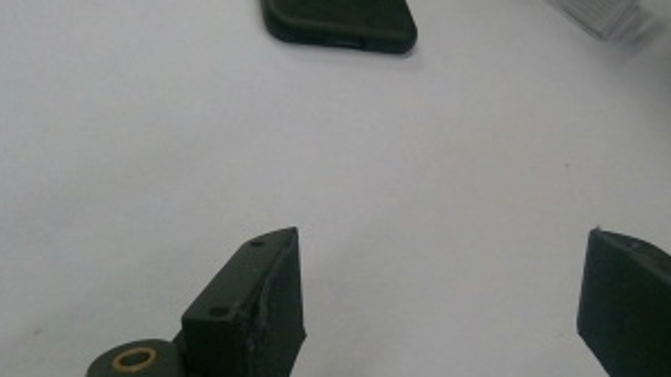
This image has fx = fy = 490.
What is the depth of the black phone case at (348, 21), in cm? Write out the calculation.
True size ≈ 7.4 cm
Edges: (265, 21), (411, 21)
Size in the image = 411 − 265 = 146 px
Distance = focal length × true size ÷ size in the image = 490 × 7.4 ÷ 146 = 24.8 cm
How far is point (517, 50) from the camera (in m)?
0.28
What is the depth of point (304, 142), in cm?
20.0
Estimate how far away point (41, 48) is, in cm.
18.3
